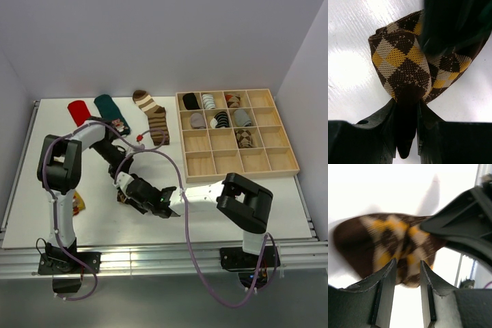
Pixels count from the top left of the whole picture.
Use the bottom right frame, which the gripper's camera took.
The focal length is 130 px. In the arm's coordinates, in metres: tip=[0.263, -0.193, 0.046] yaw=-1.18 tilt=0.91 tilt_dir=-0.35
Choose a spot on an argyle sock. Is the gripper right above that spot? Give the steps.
Argyle sock: at (390, 246)
Going straight down, the gripper lands at: (398, 258)
Offset right in the picture ≈ -0.012 m
Offset up in the picture ≈ 0.017 m
Picture right, in the arm's axes = (cos(yaw), sin(yaw)) = (cos(-1.18), sin(-1.18)) = (0.381, -0.925)
Picture up, in the arm's axes = (-sin(yaw), cos(yaw)) = (0.925, 0.381)
Move = offset right * picture right + offset up * picture up = -0.012 * (0.381, -0.925) + 0.017 * (0.925, 0.381) = (0.011, 0.018) m
Goal = tip + move = (0.263, -0.193) + (0.011, 0.018) = (0.274, -0.175) m
Distance to move = sqrt(0.011^2 + 0.018^2) = 0.021 m
Lined up (within 0.02 m)? 0.021 >= 0.02, so no
